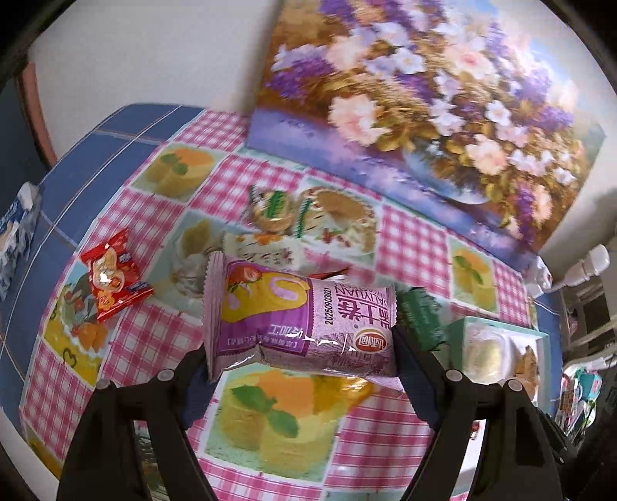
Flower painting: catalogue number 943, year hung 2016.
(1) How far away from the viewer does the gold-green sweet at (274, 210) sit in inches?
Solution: 10.2
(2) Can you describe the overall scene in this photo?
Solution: A black gripper holds a purple and pink snack packet above a table covered with a pink checked, fruit-patterned cloth. Several other wrapped snacks lie on the cloth, with an open box at the right. A large painting of flowers leans against the wall at the back.
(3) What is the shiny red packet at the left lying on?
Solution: The checked, fruit-patterned tablecloth
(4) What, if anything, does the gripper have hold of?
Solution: It is holding a purple and pink printed snack packet.
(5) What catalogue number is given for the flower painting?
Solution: The flower painting's catalogue number is 943.
